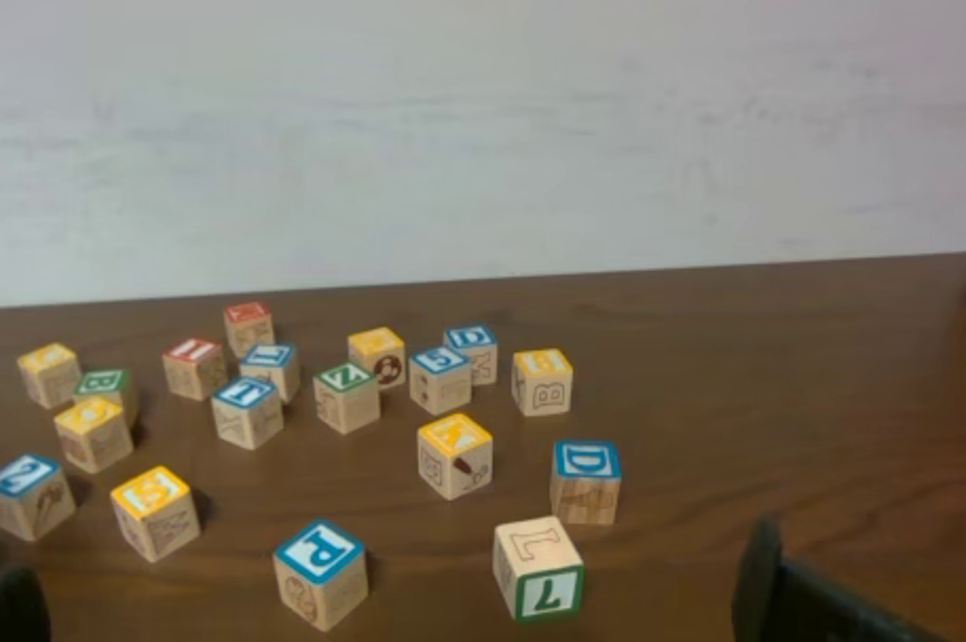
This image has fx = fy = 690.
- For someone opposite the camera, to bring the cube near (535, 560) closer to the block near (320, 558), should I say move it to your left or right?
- Right
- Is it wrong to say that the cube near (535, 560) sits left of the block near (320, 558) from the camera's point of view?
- Yes
